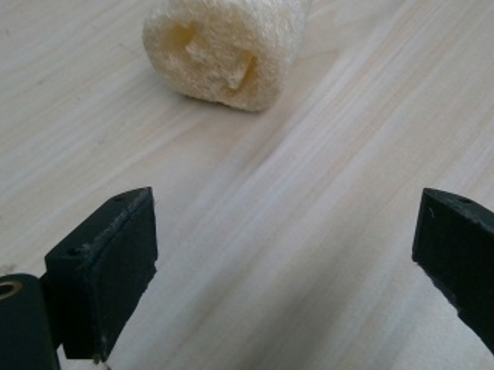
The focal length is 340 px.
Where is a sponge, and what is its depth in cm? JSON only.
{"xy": [226, 48], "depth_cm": 13.3}
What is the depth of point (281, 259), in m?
0.137
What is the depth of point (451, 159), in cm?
15.8
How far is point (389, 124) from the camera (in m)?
0.168
